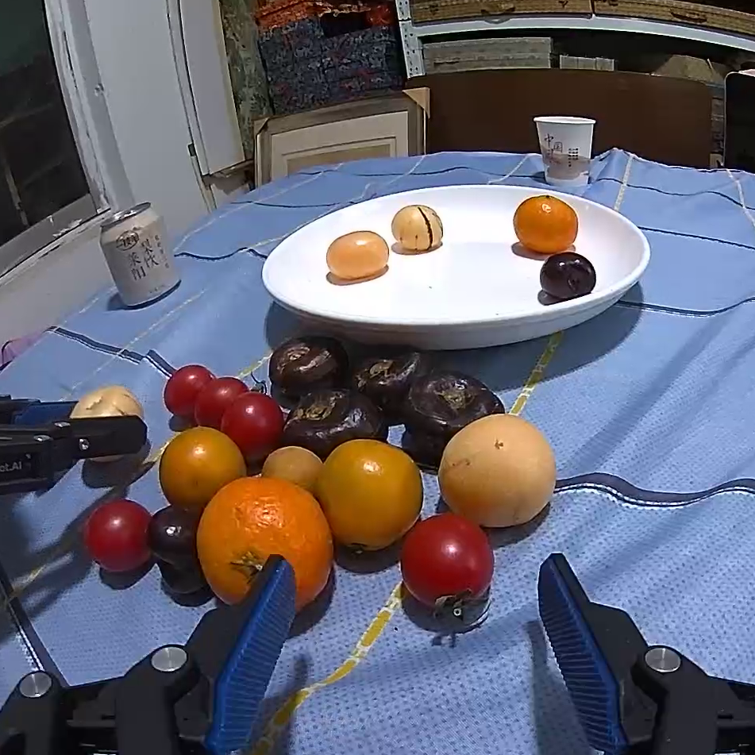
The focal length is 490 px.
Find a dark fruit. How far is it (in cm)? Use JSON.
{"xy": [568, 276], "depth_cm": 25.8}
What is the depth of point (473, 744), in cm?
11.5
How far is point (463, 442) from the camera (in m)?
0.164
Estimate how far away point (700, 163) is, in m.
1.024
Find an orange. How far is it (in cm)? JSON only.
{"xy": [369, 487], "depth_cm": 15.8}
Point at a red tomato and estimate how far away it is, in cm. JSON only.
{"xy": [448, 559], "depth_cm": 13.9}
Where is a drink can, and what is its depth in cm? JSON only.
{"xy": [140, 262], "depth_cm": 37.5}
